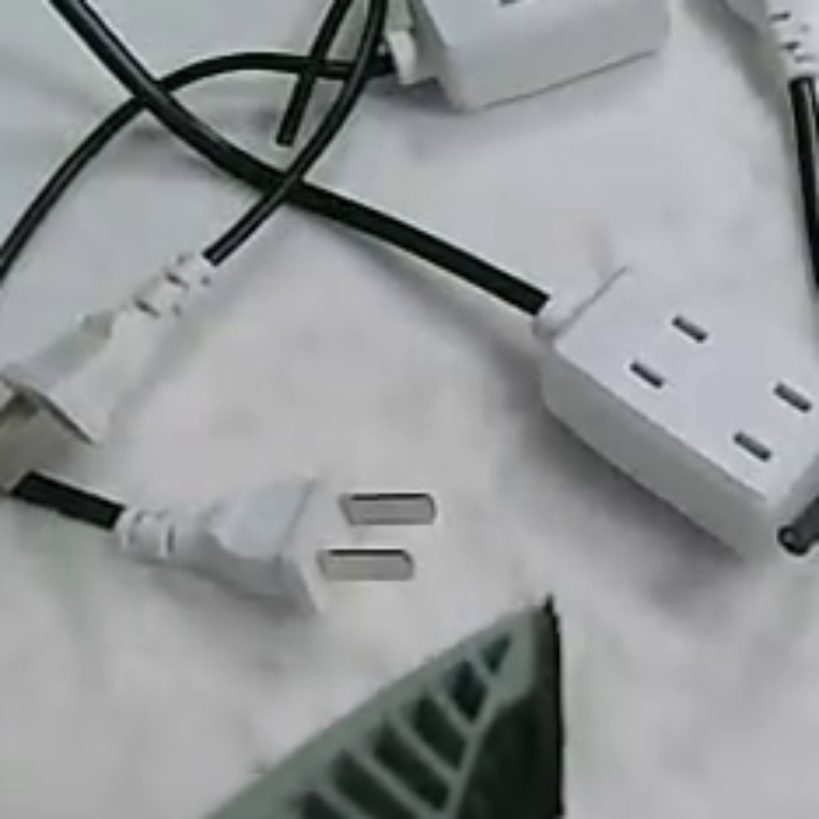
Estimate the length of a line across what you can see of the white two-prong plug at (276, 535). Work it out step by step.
True span: about 1.7 cm
Edges: (276, 484), (276, 600)
Span in the image = 600 - 484 = 116 px
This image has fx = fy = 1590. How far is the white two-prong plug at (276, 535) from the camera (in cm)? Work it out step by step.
Depth = focal length * true span / span in the image = 1590 * 1.7 / 116 = 23.3 cm
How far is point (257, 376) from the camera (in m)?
0.256
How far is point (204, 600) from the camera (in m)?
0.241
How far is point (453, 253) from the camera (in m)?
0.256
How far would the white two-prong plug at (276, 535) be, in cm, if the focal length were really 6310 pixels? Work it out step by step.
Depth = focal length * true span / span in the image = 6310 * 1.7 / 116 = 92.5 cm
